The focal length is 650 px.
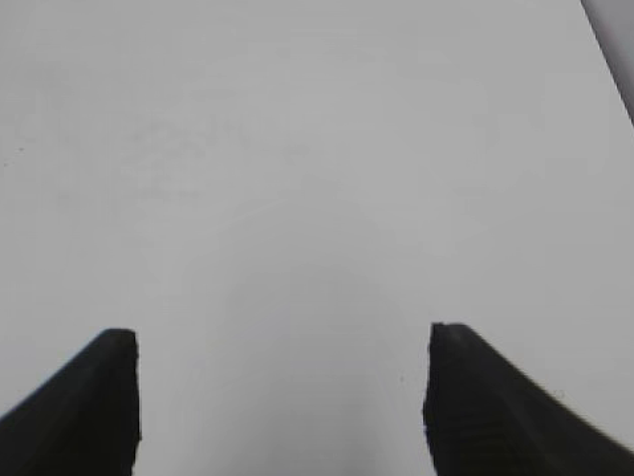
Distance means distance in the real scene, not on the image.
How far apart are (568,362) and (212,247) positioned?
0.230 meters

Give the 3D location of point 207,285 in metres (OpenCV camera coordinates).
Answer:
(-0.068, 0.030, 0.400)

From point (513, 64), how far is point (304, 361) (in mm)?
340

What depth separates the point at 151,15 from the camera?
1.794ft

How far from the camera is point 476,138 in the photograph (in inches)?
19.97

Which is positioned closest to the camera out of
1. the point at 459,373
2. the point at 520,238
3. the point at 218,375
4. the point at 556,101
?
the point at 459,373

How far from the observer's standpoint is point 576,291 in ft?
1.422

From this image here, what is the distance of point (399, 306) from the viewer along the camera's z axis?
0.409 m

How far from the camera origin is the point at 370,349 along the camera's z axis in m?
0.389

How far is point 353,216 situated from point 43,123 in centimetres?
23.1

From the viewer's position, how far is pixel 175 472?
33.3cm

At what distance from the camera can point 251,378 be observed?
1.209 ft

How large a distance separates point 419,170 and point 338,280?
11.8 cm

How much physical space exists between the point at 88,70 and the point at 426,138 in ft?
0.870

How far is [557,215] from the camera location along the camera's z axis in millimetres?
471

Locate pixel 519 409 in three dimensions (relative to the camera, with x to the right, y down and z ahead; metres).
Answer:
(0.027, 0.023, 0.089)

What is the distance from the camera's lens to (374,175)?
0.472 meters

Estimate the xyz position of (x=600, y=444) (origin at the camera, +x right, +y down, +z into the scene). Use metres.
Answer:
(0.035, 0.025, 0.082)

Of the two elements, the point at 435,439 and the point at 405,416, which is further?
the point at 405,416

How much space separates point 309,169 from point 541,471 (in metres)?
0.400

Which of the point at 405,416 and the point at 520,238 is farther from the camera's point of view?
the point at 520,238

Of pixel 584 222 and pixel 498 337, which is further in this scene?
pixel 584 222

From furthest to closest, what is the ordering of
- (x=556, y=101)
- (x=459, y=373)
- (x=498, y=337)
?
1. (x=556, y=101)
2. (x=498, y=337)
3. (x=459, y=373)
